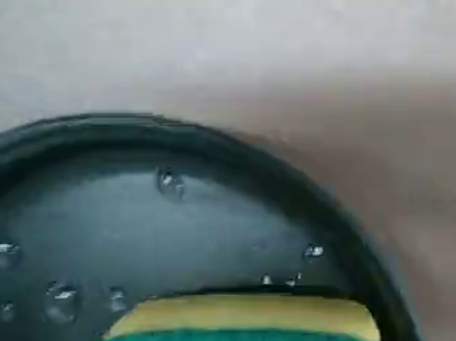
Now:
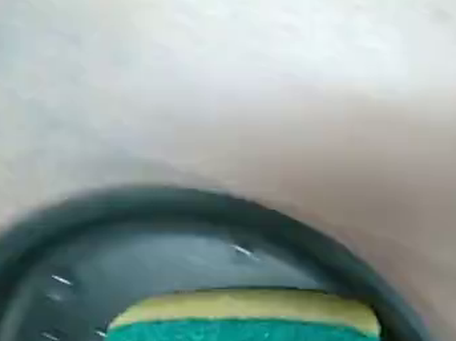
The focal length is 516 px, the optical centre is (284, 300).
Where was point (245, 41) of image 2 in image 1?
out of view
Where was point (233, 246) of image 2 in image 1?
[155, 177]
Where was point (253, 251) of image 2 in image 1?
[175, 178]
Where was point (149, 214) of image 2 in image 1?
[62, 158]
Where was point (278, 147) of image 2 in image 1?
[174, 66]
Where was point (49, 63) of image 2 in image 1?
out of view
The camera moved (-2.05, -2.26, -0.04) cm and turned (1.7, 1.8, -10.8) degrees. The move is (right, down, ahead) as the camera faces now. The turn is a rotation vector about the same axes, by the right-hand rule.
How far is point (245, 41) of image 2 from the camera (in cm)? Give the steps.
Match in image 1: out of view, so can't triangulate
Depth: about 13.3 cm
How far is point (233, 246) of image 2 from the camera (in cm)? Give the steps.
Match in image 1: (155, 177)
Lens distortion: small
With the camera's turn undone = (155, 177) rotated by (-1.7, -1.8, 10.8) degrees = (163, 169)
Disparity in y = 169 - 246 = -77 px
Pixels from centre = 169 - 300 = -131 px
Depth = (focal length * move down - pixels from centre * move ahead) / disparity = (516 * (-2.26) - (-131) * (-0.04)) / (-77) = (-1166.16 - 5.24) / (-77) = -1171.4 / (-77) = 15.2 cm
